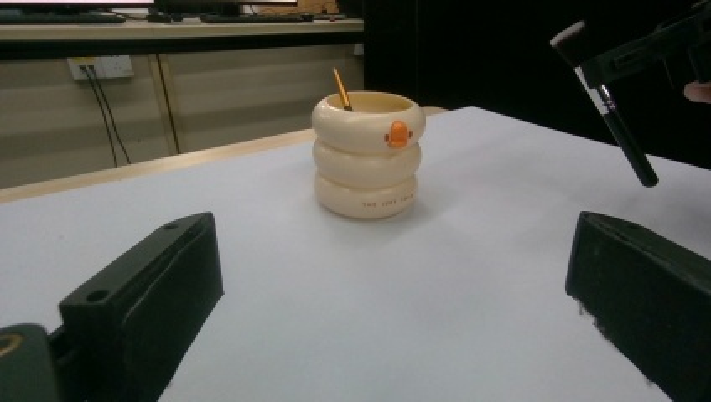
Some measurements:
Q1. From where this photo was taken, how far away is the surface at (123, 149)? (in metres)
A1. 1.356 m

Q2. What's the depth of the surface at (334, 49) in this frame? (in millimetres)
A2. 1769 mm

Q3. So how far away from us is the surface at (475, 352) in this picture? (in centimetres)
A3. 21.3 cm

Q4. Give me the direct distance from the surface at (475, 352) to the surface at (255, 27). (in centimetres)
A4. 128.3 cm

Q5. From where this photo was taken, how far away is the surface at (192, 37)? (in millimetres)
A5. 1014 mm

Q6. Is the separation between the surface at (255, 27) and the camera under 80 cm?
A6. No

